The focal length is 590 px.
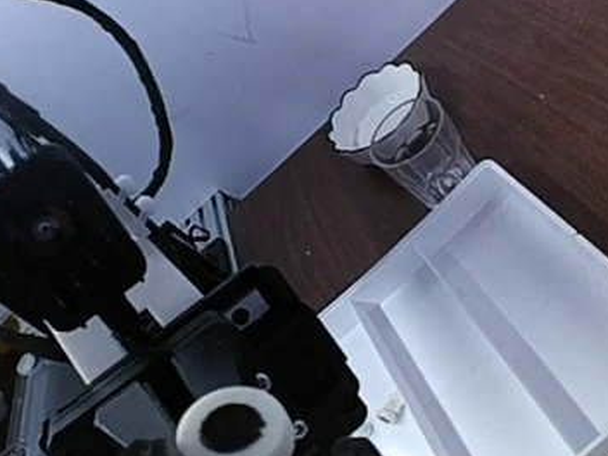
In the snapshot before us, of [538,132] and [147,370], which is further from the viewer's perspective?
[538,132]

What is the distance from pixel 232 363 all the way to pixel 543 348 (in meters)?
0.340

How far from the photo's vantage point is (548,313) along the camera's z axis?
438mm

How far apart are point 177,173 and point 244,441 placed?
2.680 feet

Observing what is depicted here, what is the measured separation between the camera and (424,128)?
58.5 cm

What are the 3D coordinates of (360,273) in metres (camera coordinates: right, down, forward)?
(0.059, 0.048, 0.616)

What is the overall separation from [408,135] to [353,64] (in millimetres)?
296

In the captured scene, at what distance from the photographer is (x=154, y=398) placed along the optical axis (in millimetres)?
161

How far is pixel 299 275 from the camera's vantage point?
686 mm

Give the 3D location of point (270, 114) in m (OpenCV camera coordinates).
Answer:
(-0.050, -0.168, 0.860)

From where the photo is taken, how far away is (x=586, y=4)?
58.7 cm

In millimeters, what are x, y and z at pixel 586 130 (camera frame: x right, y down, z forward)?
(268, -84, 506)

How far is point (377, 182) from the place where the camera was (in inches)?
26.81

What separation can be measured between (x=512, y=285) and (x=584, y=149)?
0.145 meters

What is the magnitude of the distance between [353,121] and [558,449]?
465 mm

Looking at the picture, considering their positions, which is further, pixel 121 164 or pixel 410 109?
pixel 121 164

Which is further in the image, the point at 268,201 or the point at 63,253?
the point at 268,201

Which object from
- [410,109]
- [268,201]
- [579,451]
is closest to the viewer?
[579,451]

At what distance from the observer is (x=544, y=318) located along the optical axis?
437 mm

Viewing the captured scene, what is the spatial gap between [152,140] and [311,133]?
0.796ft

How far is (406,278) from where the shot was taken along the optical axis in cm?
55.8

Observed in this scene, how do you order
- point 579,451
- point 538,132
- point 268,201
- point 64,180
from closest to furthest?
point 64,180, point 579,451, point 538,132, point 268,201

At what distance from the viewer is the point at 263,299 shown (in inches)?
7.82
